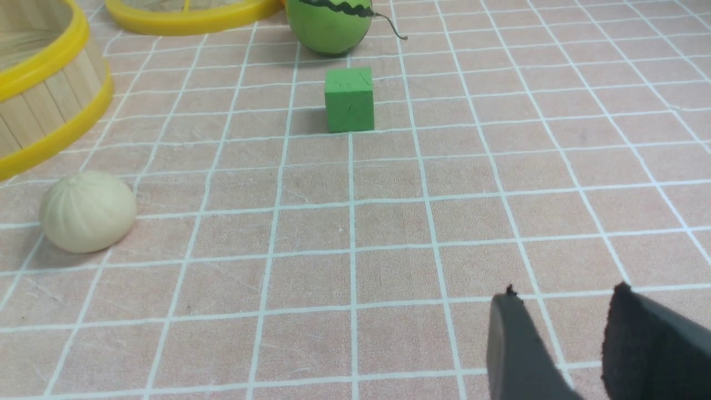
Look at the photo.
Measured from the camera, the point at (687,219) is thirty centimetres away.
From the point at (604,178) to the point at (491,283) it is twelve centimetres.
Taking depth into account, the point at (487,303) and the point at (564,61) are twenty-seven centimetres apart.
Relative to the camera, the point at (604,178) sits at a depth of thirty-three centimetres.
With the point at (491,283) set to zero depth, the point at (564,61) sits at sixteen centimetres.
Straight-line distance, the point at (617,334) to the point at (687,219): twenty-four centimetres.
